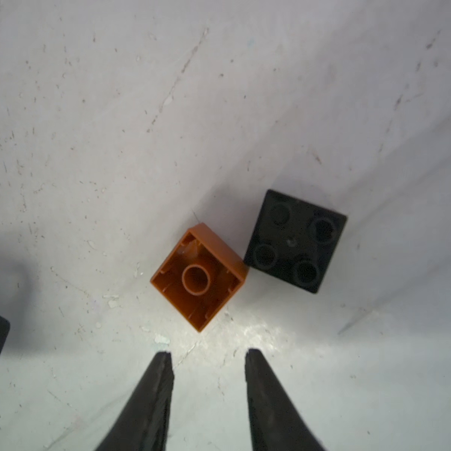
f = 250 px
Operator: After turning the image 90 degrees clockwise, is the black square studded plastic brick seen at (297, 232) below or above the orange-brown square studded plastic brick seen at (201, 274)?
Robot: below
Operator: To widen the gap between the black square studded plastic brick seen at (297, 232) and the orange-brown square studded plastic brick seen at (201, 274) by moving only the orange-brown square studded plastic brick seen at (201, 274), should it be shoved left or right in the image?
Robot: left
